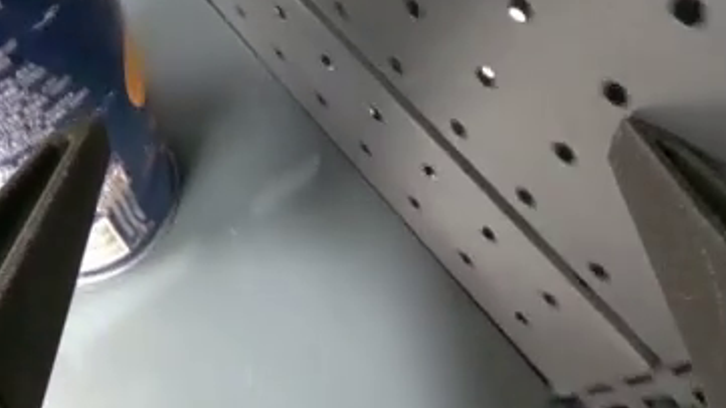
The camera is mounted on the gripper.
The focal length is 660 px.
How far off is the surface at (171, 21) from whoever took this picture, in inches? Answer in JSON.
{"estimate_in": 10.9}
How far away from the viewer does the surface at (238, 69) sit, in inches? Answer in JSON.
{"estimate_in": 10.7}
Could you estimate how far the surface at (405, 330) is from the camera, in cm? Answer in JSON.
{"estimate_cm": 24.2}
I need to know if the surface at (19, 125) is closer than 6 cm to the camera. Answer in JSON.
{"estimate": false}
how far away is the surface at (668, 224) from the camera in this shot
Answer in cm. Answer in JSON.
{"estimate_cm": 10.6}
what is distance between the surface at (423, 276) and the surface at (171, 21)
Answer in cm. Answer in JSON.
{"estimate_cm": 15.1}
